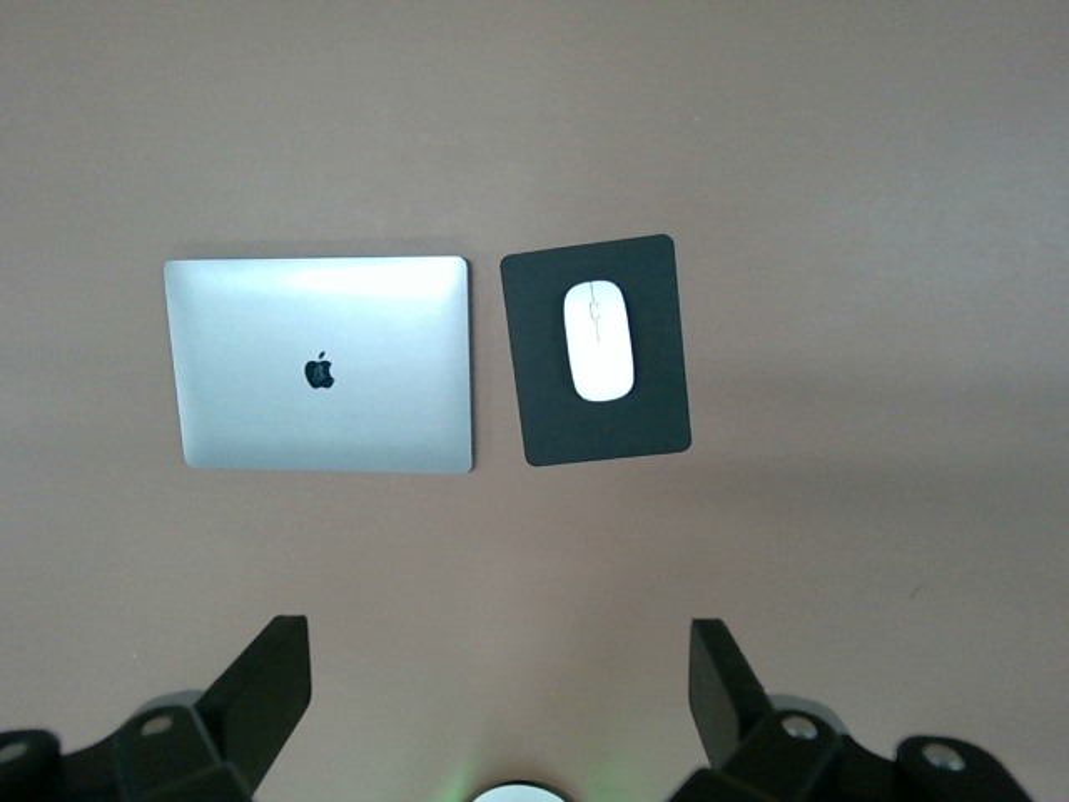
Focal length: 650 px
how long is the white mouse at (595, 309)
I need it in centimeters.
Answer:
11.3 cm.
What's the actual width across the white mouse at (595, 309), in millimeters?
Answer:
56 mm.
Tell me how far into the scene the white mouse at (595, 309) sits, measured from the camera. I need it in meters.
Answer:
0.601 m.
